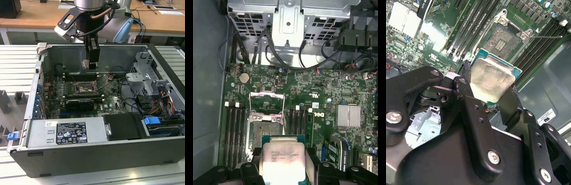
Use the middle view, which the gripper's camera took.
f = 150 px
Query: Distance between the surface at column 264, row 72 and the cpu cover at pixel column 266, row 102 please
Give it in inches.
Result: 2.4 inches
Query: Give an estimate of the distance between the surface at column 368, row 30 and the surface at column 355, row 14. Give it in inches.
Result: 1.2 inches
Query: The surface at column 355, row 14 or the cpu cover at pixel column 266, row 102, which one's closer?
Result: The surface at column 355, row 14
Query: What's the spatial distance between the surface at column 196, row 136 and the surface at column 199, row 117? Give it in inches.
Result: 1.1 inches
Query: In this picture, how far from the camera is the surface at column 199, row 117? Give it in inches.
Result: 8.4 inches
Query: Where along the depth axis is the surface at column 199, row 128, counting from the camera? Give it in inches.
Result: 8.5 inches
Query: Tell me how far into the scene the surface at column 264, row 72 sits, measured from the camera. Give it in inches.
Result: 12.2 inches
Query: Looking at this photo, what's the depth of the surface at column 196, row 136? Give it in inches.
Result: 8.3 inches
